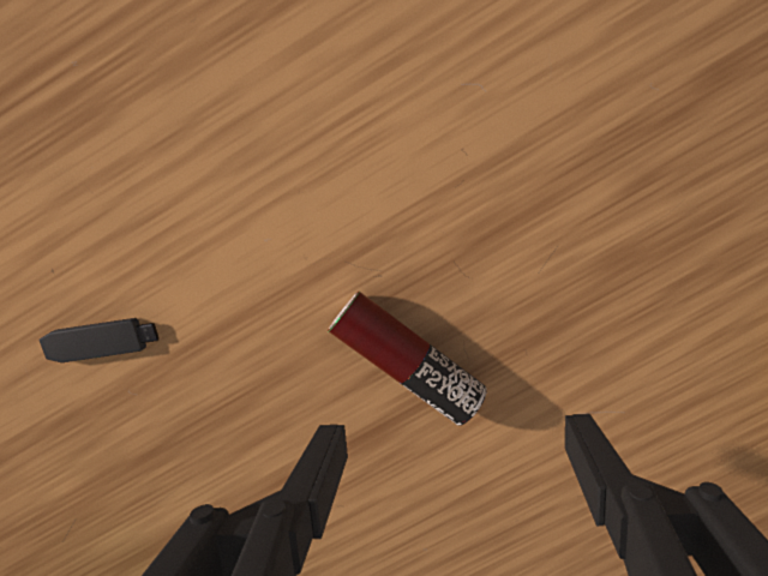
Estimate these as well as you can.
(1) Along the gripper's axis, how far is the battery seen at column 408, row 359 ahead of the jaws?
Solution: Roughly 6 cm
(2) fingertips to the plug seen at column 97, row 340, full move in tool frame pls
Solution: Left: 15 cm; up: 0 cm; forward: 7 cm
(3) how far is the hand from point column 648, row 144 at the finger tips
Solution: Roughly 14 cm
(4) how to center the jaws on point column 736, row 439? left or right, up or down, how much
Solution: Right: 14 cm; down: 6 cm
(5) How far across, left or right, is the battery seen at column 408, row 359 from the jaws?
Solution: Left: 2 cm
